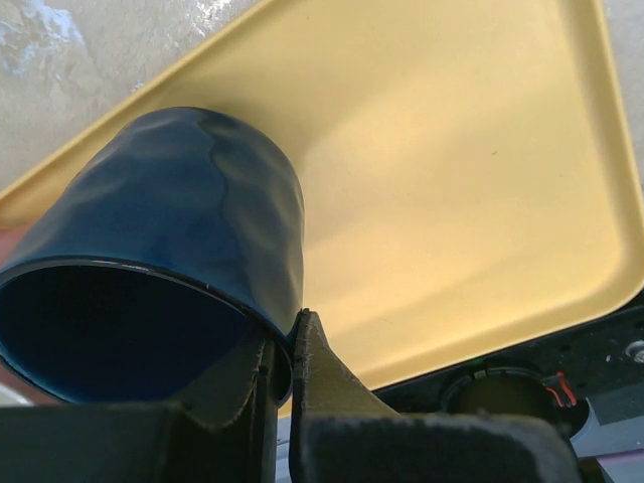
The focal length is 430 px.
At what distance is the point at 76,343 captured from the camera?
0.14 meters

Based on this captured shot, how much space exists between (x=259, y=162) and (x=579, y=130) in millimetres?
142

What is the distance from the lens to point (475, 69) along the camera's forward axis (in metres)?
0.18

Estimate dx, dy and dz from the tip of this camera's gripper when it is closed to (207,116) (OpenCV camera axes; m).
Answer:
(-0.029, -0.070, 0.004)

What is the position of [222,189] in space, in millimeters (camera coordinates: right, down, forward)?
(-29, -15, 125)

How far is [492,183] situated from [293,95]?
0.10 meters

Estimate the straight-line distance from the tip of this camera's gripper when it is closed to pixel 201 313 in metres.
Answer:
0.04

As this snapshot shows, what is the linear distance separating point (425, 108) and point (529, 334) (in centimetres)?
15.0

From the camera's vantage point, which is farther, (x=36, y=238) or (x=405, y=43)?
(x=405, y=43)

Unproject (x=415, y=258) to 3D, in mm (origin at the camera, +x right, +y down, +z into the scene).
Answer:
(50, 9, 233)

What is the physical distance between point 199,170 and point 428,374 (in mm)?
219

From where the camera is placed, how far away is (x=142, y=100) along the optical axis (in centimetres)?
18.6

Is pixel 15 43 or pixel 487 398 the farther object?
pixel 487 398

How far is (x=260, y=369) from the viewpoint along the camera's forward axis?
0.295ft

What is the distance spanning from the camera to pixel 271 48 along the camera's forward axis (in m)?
0.17

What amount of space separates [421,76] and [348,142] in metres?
0.04

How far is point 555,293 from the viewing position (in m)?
0.24

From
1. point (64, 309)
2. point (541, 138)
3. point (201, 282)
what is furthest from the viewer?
point (541, 138)

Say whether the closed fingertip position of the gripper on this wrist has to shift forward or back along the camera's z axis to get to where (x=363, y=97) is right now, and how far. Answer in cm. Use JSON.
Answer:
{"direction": "forward", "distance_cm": 3.7}

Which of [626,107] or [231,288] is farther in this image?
[626,107]

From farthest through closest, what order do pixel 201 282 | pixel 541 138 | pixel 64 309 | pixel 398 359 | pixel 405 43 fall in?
1. pixel 398 359
2. pixel 541 138
3. pixel 405 43
4. pixel 64 309
5. pixel 201 282

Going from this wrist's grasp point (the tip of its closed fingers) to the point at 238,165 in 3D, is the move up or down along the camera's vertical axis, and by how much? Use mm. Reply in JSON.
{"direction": "up", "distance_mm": 50}

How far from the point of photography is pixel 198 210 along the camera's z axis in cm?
11.5

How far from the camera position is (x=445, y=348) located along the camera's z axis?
0.882 ft

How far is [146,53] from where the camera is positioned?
0.18 m

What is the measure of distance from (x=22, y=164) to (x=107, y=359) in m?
0.12

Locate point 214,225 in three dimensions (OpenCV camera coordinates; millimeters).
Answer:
(-28, -4, 114)
